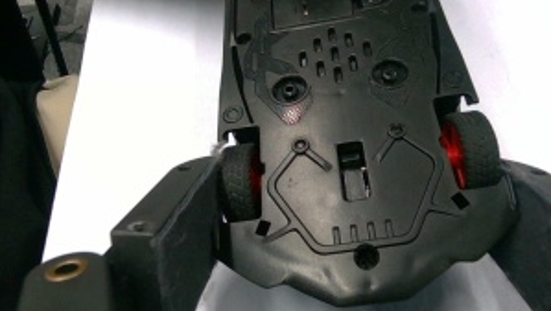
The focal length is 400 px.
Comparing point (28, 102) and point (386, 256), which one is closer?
point (386, 256)

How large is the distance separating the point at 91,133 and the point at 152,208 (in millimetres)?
88

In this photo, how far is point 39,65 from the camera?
0.448 meters

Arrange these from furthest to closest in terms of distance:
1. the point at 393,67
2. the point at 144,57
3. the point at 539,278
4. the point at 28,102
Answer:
1. the point at 28,102
2. the point at 144,57
3. the point at 393,67
4. the point at 539,278

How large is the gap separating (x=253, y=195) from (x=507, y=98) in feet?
0.355

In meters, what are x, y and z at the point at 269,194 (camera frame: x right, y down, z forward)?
(-0.001, 0.008, 0.084)

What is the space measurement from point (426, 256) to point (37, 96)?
0.299m

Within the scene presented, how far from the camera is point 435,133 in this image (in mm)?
83

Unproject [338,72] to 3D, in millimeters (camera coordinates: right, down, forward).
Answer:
(15, -20, 95)

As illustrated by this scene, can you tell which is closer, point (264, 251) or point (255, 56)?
point (264, 251)

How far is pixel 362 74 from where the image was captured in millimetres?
92

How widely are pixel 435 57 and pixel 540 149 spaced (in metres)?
0.066

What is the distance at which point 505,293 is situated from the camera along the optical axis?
0.103 m

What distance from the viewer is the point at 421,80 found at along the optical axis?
0.289ft

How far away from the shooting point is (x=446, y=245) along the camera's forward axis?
0.242ft

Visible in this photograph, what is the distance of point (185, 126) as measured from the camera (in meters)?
0.144

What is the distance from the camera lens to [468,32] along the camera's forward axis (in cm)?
16.0

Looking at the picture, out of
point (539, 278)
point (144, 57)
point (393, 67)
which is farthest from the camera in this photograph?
point (144, 57)

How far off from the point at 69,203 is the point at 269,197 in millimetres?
78

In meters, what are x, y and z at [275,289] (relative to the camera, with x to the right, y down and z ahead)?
(0.000, 0.037, 0.110)

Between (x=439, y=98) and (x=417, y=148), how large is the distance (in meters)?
0.014

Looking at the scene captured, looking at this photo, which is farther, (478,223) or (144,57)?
(144,57)

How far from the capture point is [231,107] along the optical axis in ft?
0.315
